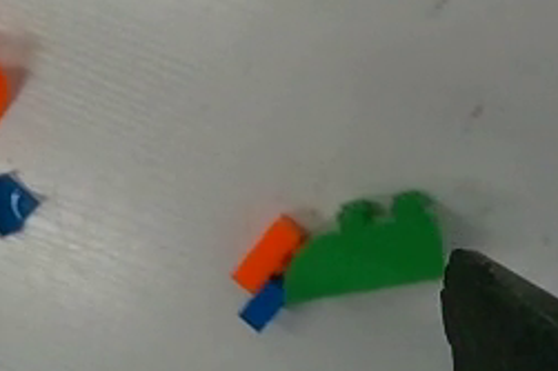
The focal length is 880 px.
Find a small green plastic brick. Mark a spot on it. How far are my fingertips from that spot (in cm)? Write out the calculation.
Where the fingertips would meet: at (187, 267), depth ≈ 14.9 cm
Small green plastic brick: at (376, 252), depth ≈ 24.8 cm
Ahead = object depth - fingertip depth = 24.8 - 14.9 = 9.9 cm
Right of the fingertips ≈ 5.0 cm
Down from the fingertips ≈ 0.8 cm
Straight-line distance = √(ahead² + right² + down²) = √(9.9² + 5.0² + 0.8²) = 11.1 cm
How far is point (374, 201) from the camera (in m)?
0.277
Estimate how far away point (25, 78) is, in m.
0.300
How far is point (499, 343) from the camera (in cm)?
11.7
